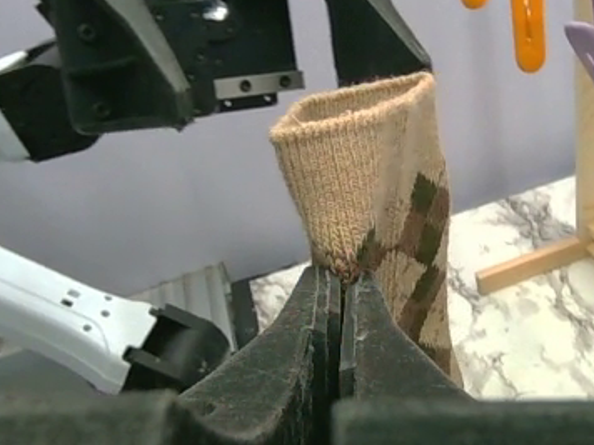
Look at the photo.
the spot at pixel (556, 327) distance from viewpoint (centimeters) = 62.7
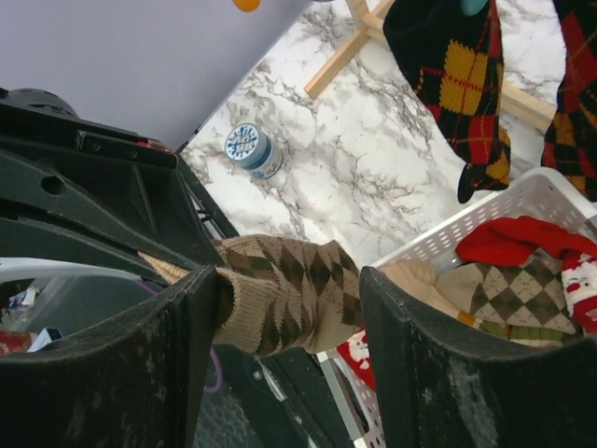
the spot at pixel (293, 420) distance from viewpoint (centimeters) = 47.3
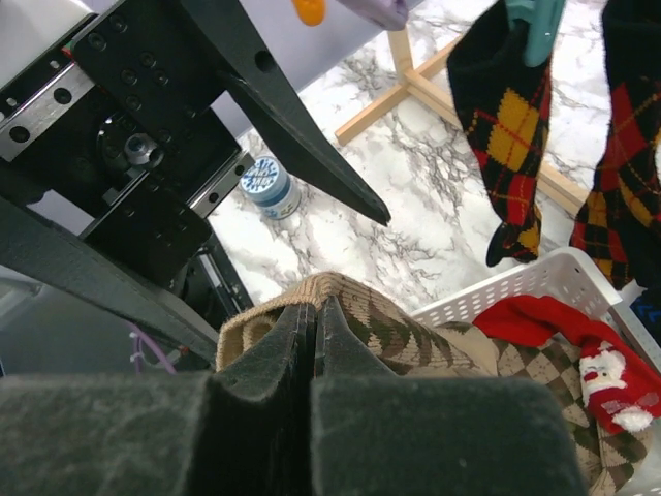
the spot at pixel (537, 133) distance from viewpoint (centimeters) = 22.5
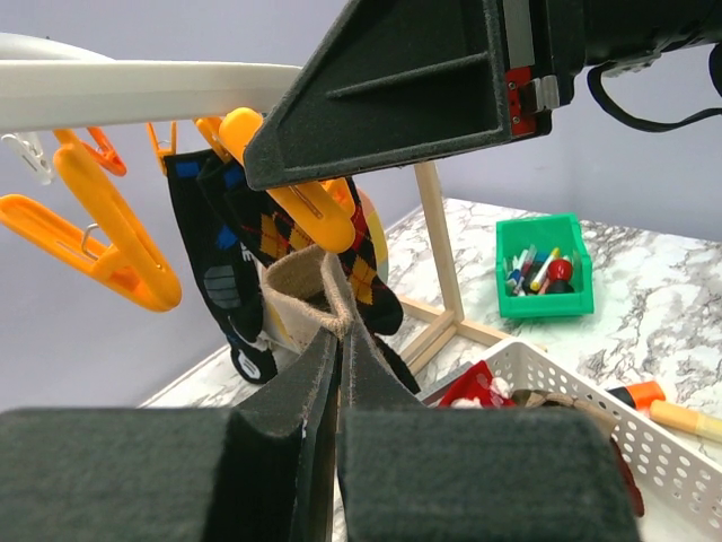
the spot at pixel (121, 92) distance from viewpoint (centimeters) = 12.5
